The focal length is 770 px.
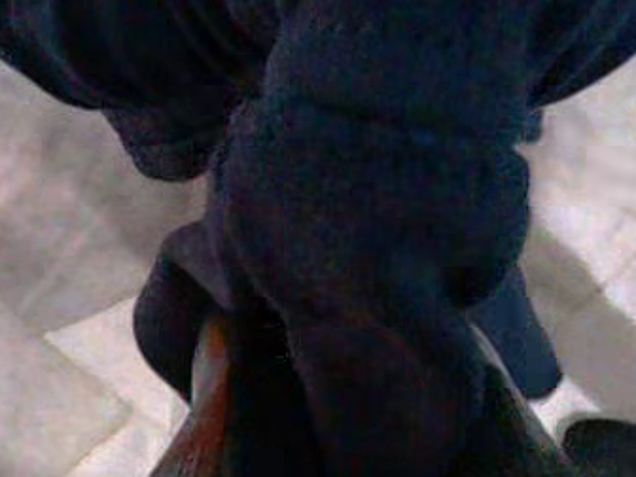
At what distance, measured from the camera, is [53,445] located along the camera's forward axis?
0.742m

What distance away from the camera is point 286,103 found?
6.2 cm

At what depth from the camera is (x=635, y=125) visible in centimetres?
81.7

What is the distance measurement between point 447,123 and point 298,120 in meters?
0.012

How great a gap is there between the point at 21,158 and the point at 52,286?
0.576 feet

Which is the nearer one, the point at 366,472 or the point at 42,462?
the point at 366,472

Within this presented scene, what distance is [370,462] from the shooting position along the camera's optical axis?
6.0cm

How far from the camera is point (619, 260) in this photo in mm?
755

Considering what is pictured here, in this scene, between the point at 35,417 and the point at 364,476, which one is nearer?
the point at 364,476

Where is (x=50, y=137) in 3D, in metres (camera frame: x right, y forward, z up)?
(-0.316, 0.902, 0.118)

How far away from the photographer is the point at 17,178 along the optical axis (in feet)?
2.896

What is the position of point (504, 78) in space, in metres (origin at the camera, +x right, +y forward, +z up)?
(0.015, 0.064, 0.013)

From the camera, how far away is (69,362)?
2.552ft

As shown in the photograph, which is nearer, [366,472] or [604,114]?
[366,472]

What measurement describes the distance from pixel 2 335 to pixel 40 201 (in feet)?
0.529

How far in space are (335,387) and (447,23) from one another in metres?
0.030

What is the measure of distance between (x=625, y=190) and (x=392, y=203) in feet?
2.591

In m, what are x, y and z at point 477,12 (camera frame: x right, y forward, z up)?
(0.013, 0.063, 0.018)

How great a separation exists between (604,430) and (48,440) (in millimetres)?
530

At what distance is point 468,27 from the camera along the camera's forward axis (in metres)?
0.062

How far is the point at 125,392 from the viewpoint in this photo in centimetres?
75.5
